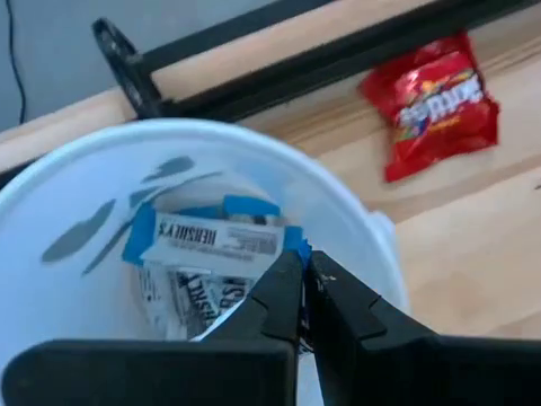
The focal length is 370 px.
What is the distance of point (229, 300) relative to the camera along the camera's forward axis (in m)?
0.187

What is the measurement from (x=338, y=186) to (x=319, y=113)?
126mm

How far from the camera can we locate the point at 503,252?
23.0cm

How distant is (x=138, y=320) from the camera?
0.675 ft

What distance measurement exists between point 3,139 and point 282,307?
0.218 metres

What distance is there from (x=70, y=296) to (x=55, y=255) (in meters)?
0.028

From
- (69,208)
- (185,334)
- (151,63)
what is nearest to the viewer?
(69,208)

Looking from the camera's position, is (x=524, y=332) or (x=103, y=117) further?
(x=524, y=332)

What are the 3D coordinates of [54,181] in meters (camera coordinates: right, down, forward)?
(-0.069, -0.007, 0.115)

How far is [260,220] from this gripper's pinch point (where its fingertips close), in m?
0.079

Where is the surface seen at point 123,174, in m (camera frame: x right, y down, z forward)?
(-0.056, -0.011, 0.140)

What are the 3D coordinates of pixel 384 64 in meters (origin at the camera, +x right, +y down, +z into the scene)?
(0.069, -0.083, 0.220)

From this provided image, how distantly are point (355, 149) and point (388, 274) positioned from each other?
12.7 cm

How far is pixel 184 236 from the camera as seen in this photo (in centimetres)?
18.0

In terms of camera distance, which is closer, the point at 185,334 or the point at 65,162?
the point at 65,162

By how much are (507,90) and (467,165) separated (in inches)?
2.08

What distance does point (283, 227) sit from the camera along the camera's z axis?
0.581ft

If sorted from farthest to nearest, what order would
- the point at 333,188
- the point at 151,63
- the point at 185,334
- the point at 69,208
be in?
1. the point at 151,63
2. the point at 185,334
3. the point at 69,208
4. the point at 333,188

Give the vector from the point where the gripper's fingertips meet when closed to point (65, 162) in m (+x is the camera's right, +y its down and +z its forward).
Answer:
(-0.073, -0.032, 0.001)

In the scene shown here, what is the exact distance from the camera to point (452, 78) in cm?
21.0

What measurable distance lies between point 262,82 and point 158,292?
5.19 inches

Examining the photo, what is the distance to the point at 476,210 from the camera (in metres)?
0.229

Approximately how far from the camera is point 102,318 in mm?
186

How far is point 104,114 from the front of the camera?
20.0cm

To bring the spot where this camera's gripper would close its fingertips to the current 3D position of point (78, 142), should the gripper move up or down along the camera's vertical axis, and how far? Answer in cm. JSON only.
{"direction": "up", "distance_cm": 3.8}

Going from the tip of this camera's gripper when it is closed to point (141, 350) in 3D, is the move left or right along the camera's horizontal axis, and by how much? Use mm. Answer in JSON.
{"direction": "left", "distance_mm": 23}
